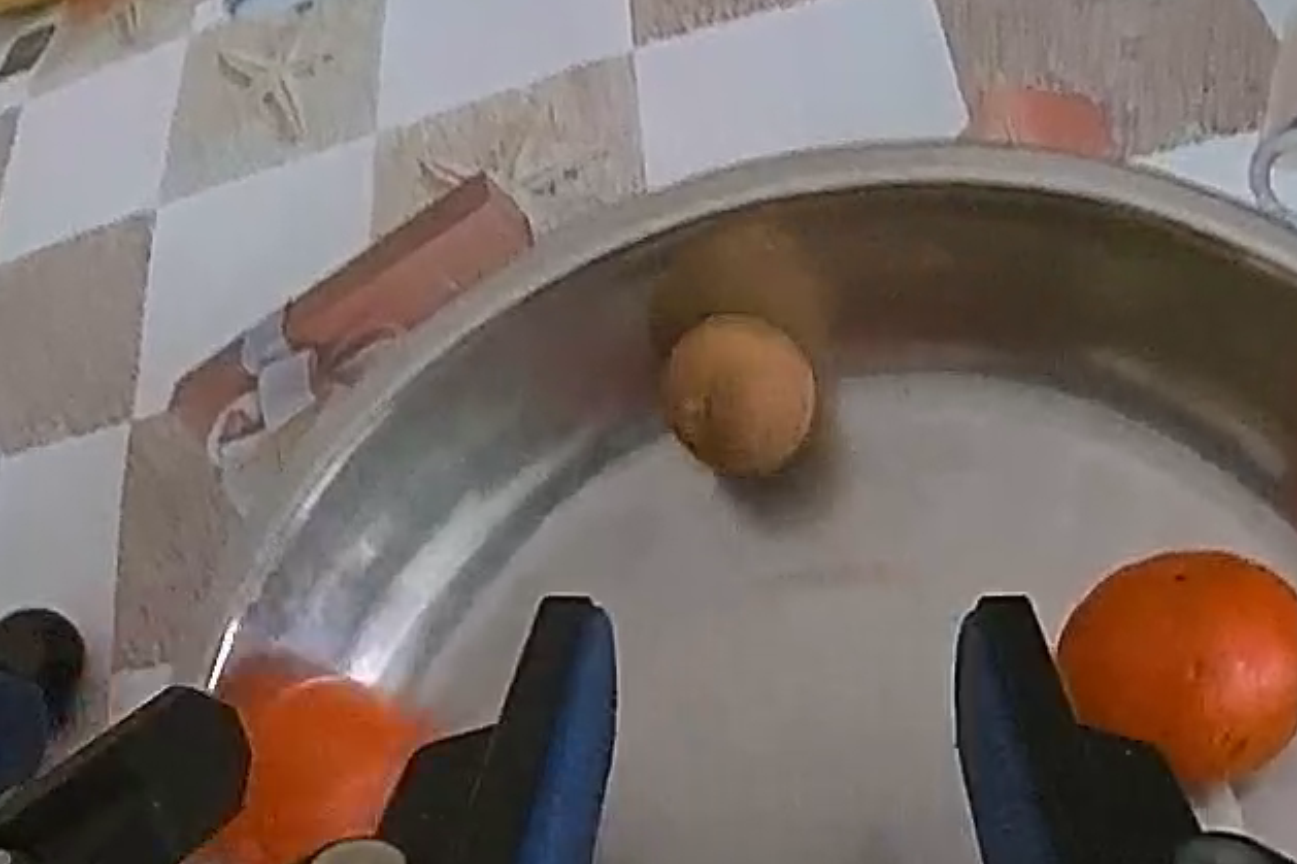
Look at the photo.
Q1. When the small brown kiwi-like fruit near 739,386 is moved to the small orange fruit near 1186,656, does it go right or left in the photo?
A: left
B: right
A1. B

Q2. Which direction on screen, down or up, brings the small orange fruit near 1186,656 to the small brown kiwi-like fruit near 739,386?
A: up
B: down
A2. A

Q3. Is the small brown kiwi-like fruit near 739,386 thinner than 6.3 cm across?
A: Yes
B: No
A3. A

